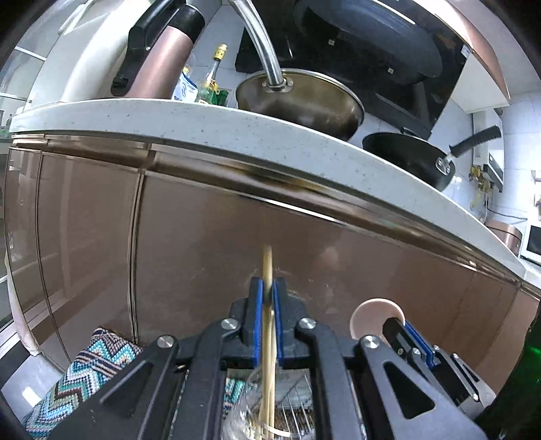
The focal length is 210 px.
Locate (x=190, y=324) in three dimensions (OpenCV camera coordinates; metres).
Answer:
(-0.099, 0.124, 0.234)

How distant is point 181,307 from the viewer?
0.228m

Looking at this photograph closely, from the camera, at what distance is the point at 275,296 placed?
106 millimetres

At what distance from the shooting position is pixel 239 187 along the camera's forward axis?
201 mm

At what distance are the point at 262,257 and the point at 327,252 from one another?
70 millimetres

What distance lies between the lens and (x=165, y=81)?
262 millimetres

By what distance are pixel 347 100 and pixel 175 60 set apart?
13.80 inches

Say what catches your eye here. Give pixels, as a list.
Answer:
- wire rack [298, 403]
- wooden chopstick [267, 338]
- zigzag-patterned cloth [85, 372]
- clear glass [243, 413]

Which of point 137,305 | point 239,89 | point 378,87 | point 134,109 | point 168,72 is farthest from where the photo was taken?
point 378,87

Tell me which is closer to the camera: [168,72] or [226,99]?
[168,72]

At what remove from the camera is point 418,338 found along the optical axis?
113 mm

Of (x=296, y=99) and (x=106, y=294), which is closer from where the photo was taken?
(x=106, y=294)

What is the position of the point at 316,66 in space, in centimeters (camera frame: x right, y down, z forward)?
(18.6, -61.2, 59.8)

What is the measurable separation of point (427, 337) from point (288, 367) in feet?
1.273

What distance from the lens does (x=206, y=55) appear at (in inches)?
25.31

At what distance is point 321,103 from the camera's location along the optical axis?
1.180 ft

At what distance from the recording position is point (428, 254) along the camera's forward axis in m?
0.225

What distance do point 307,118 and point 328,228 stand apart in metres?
0.297
